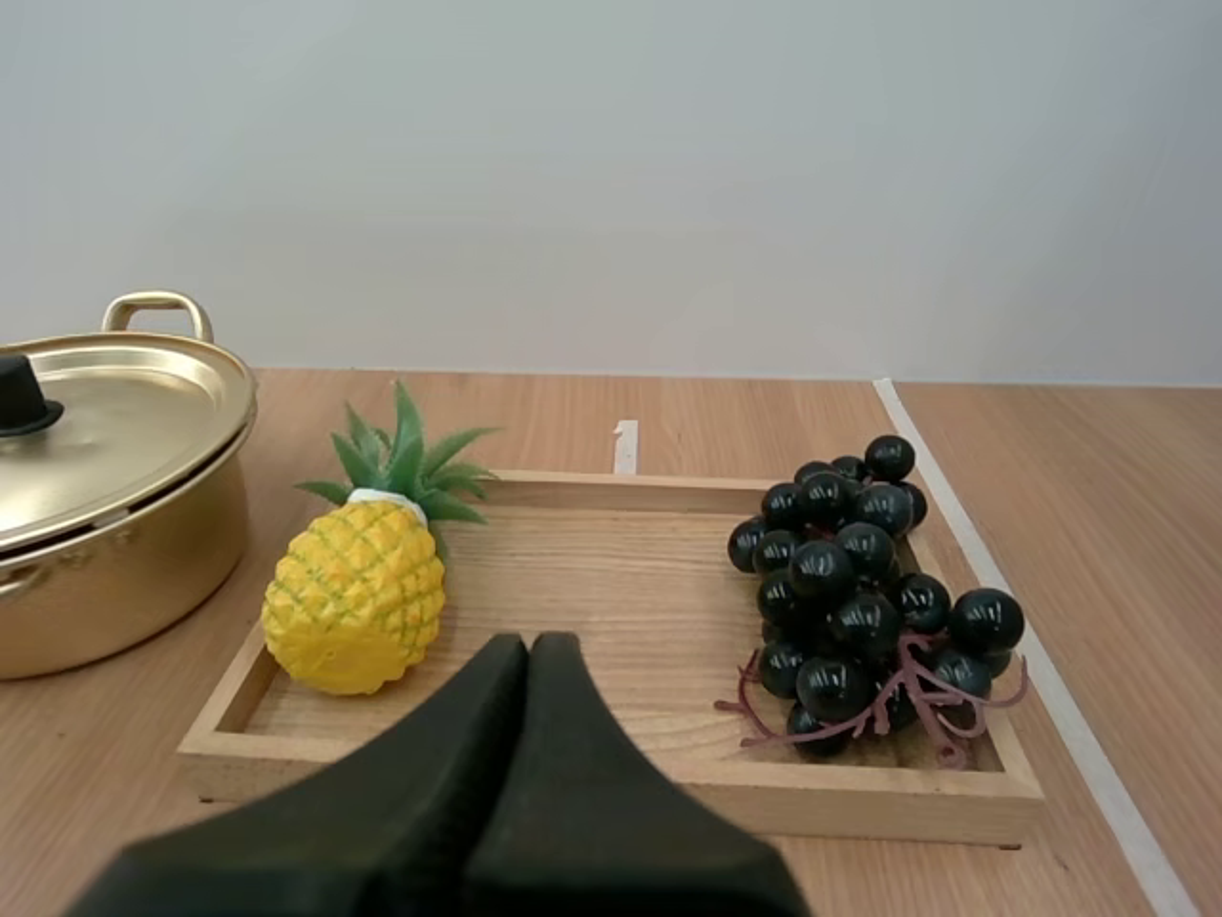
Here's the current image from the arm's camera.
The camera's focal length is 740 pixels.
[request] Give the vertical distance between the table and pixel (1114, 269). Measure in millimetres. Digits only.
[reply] 77
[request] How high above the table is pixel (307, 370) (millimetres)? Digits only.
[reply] 0
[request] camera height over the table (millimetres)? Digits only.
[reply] 221
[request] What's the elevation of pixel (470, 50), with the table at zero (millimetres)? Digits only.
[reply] 188
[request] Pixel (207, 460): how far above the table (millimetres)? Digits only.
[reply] 69
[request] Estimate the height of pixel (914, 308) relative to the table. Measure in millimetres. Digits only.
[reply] 50
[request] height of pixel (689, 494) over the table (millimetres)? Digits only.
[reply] 19
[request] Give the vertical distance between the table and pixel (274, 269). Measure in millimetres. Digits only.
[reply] 68
